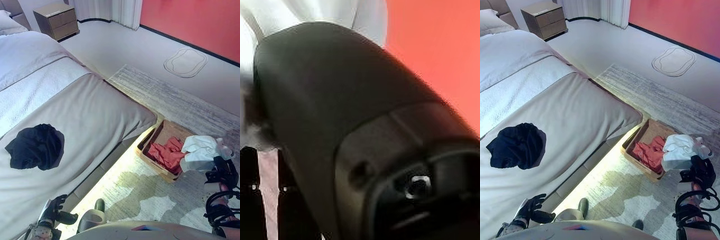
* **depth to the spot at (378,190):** 2.2 inches
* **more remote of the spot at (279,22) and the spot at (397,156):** the spot at (279,22)
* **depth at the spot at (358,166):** 2.2 inches
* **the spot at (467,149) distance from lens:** 2.3 inches
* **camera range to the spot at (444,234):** 2.4 inches
